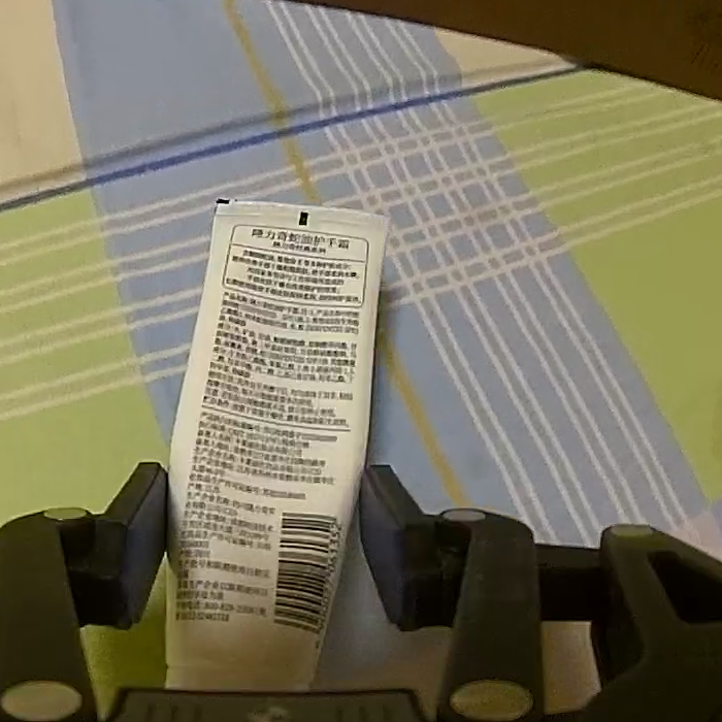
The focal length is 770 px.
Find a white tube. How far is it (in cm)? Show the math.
Pixel: (277, 404)
Edge pixels: (171, 438), (365, 459)
Span in the image = √((365 - 171)² + (459 - 438)²) = 195 px
True span ≈ 4.1 cm
Depth = focal length × true span / span in the image = 770 × 4.1 / 195 = 16.2 cm
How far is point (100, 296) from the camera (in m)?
0.233
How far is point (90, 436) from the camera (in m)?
0.211
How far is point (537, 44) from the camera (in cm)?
29.2
